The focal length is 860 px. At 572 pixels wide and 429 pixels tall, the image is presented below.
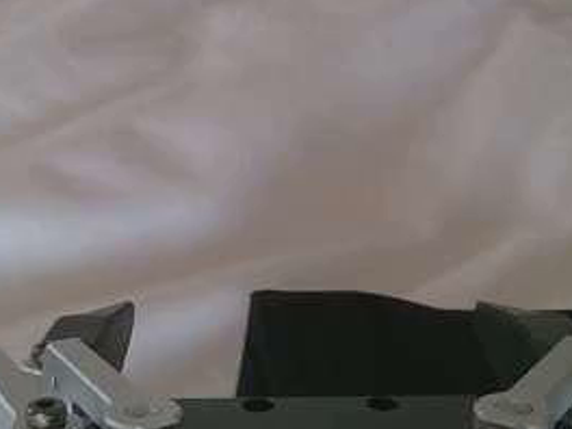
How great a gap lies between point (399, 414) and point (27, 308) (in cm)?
15.4

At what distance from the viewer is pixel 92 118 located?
0.347 metres

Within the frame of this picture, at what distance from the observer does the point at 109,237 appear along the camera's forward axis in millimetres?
300

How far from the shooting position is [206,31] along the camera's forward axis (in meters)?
0.432

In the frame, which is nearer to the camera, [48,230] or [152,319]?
[152,319]

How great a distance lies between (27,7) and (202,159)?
0.511 feet

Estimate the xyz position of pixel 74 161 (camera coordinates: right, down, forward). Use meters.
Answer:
(-0.080, -0.020, 0.322)

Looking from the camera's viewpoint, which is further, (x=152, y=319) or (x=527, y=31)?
(x=527, y=31)

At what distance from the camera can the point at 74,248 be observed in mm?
291

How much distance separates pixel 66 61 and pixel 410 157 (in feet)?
0.530

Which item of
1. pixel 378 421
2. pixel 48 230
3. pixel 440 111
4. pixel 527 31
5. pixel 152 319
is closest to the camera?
pixel 378 421

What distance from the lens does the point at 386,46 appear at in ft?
1.466

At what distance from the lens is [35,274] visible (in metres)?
0.279

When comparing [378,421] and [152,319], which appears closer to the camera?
[378,421]

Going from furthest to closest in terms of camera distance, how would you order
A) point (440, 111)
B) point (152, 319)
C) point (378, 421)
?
point (440, 111), point (152, 319), point (378, 421)

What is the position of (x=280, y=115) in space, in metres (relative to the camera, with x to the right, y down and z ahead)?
(-0.003, -0.044, 0.379)

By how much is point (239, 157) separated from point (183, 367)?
121 millimetres

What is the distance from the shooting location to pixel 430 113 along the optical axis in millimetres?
402

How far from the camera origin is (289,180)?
0.347m

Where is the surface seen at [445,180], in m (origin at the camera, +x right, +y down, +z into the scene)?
(0.067, -0.015, 0.363)

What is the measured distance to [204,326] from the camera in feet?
0.878

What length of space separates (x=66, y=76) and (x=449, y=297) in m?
0.192

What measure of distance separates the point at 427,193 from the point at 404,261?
0.046 meters
